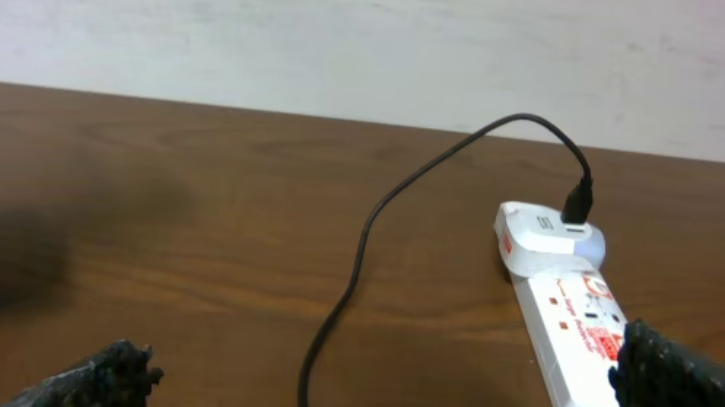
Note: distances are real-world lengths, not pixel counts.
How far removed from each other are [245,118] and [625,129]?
0.471m

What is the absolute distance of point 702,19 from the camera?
1.693ft

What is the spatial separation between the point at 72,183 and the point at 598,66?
1.868 ft

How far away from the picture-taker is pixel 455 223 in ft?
1.407

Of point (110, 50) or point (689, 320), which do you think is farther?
point (110, 50)

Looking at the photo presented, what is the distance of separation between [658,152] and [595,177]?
0.133 metres

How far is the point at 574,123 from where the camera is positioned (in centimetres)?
58.3

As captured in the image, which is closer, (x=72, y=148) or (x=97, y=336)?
(x=97, y=336)

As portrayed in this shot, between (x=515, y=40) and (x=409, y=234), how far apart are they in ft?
0.923

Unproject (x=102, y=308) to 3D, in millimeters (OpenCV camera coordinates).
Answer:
(-170, 69, 310)

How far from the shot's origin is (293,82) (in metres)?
0.574

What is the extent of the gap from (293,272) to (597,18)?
43.7 centimetres

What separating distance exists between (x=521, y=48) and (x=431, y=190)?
0.687ft

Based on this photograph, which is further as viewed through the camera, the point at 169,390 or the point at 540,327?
the point at 540,327

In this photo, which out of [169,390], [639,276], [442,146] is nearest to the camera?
[169,390]

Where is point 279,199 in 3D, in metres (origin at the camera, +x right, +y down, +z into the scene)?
(-0.076, -0.004, 0.439)

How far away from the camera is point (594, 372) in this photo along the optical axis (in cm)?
26.8

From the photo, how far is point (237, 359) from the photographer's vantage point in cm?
28.5

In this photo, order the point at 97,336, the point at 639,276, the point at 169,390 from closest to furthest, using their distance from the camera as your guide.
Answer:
the point at 169,390 < the point at 97,336 < the point at 639,276

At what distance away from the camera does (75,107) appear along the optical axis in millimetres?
570

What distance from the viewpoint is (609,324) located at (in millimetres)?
298

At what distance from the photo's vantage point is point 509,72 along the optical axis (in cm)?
55.5

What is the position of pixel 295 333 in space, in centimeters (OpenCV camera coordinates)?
(-4.3, 8.4, 30.5)
